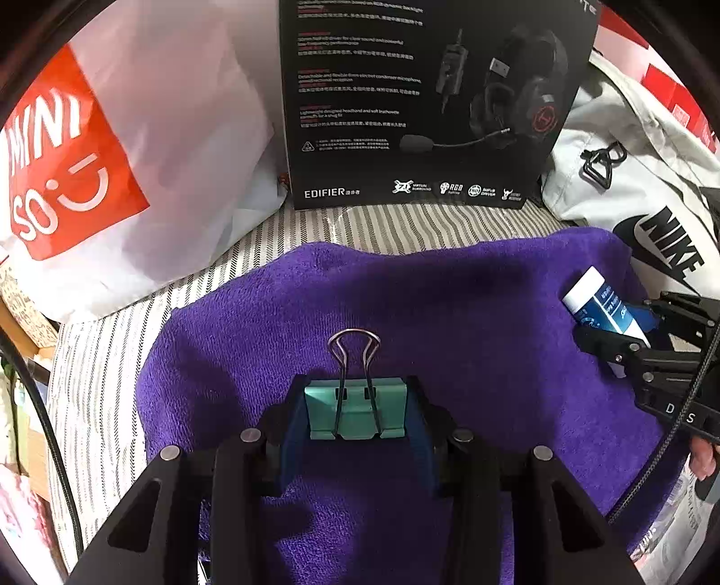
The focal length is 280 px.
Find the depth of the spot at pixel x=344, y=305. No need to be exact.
12 cm
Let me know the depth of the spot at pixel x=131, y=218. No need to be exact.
8 cm
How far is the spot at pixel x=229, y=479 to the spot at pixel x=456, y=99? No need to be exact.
21 cm
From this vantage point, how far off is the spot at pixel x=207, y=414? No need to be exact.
10 cm
